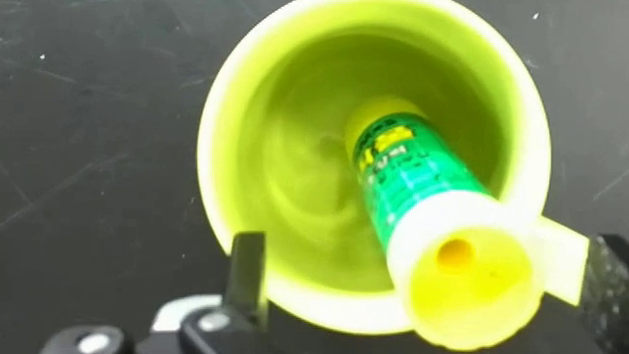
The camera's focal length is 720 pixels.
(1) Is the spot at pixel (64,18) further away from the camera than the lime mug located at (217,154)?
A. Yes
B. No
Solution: A
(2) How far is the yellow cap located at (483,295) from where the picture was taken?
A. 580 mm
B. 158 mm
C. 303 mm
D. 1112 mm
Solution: B
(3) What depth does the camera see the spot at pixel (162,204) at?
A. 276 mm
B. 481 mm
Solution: A
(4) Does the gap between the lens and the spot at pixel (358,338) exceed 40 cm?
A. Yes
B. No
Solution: B
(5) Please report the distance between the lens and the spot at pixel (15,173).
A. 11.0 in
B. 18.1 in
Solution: A
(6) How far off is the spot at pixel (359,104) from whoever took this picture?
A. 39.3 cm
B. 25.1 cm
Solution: B
